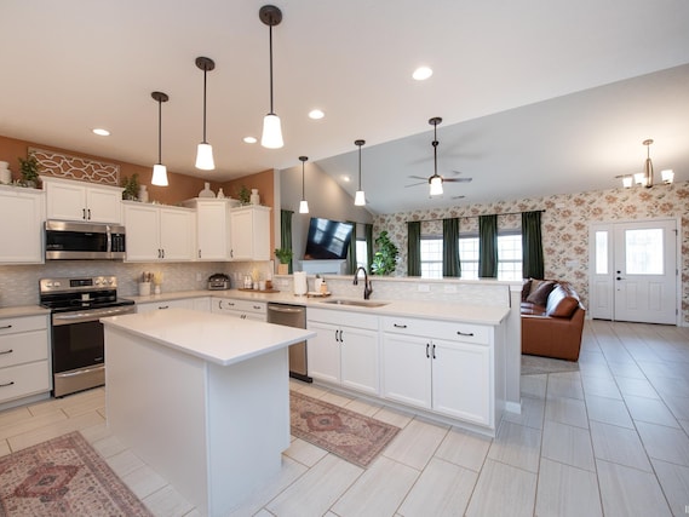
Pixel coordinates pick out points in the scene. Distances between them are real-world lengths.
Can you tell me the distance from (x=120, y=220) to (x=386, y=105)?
3384 millimetres

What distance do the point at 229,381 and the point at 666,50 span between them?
3.50 m

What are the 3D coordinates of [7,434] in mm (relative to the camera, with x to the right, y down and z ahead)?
(-2705, 1408, 2321)

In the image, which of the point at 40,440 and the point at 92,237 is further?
the point at 92,237

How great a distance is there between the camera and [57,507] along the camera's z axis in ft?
5.36

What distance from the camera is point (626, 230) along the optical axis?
6553 mm

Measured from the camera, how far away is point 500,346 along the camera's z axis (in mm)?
2706

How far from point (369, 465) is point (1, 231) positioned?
13.0ft

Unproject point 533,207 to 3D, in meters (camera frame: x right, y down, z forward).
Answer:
(4.31, -1.17, 7.40)

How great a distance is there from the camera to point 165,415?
6.07 feet

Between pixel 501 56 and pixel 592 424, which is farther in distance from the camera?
pixel 592 424

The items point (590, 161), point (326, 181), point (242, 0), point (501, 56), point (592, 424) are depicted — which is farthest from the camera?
point (326, 181)

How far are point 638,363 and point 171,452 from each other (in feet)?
17.1

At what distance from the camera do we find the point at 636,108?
4293 mm

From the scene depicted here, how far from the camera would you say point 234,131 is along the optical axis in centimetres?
322

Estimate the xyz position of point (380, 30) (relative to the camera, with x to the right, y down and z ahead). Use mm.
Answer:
(209, -1357, 1860)

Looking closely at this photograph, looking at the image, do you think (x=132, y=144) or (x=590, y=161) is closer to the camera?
(x=132, y=144)

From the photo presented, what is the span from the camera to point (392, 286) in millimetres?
3448

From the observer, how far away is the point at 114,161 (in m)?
3.96

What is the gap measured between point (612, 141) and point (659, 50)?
11.7 feet

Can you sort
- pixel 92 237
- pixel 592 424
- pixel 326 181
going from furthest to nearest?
pixel 326 181 > pixel 92 237 > pixel 592 424

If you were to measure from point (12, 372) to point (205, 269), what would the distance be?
8.46ft

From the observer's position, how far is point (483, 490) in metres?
1.87
